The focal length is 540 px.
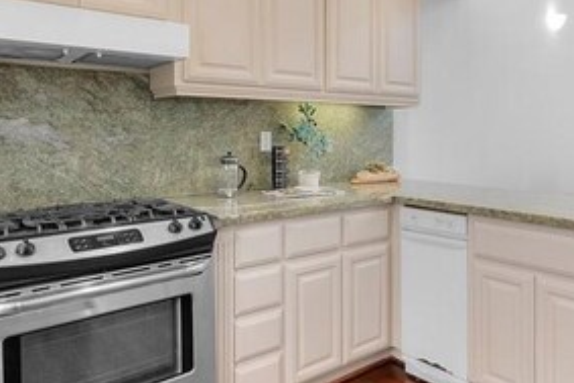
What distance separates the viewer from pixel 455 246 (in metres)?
2.52

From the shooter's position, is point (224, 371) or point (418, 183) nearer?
point (224, 371)

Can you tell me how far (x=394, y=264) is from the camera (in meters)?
2.85

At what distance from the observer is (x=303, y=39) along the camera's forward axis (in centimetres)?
279

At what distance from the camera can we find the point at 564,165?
5738mm

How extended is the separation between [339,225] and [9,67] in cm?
159

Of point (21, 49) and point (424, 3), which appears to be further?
point (424, 3)

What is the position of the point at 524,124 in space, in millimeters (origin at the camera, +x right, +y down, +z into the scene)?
(2356, -677, 5196)

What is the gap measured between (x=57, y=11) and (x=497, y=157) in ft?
13.5

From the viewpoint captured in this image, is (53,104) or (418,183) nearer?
(53,104)

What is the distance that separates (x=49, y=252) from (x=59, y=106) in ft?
2.97

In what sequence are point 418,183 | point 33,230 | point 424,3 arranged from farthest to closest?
point 424,3 > point 418,183 > point 33,230

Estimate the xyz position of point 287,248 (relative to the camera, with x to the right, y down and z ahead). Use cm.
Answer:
(1, 24, 244)

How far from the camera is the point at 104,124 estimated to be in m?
2.55

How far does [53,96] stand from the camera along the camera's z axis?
240cm

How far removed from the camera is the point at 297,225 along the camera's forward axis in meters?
2.46

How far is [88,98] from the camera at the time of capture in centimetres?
249

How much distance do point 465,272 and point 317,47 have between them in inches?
53.8

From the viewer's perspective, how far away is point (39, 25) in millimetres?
1890

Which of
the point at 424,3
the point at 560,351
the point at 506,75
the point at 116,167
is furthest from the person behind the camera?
the point at 506,75

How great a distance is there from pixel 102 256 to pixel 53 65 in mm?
1013

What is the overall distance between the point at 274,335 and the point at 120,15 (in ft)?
4.89

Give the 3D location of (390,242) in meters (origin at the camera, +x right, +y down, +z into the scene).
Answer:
(0.55, 0.25, 2.83)
